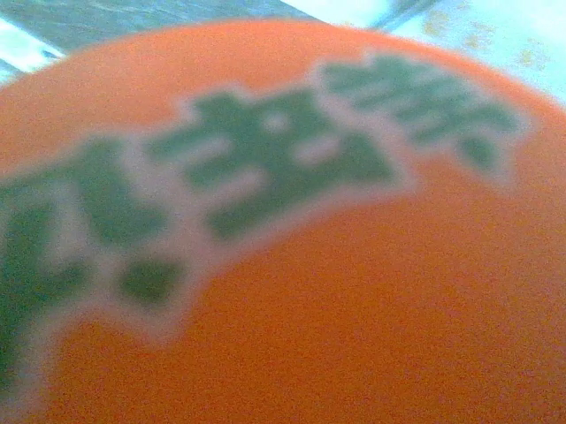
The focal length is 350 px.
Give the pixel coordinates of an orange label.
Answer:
[283, 336]

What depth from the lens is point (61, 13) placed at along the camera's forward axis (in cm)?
33.1

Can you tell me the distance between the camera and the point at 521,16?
579mm

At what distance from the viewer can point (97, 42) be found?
34.7cm

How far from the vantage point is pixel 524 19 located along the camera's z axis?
1.891ft

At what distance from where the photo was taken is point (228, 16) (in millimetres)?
499

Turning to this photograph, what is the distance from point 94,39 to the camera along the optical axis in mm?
346

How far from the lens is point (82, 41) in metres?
0.337

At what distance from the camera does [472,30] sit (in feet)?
2.067
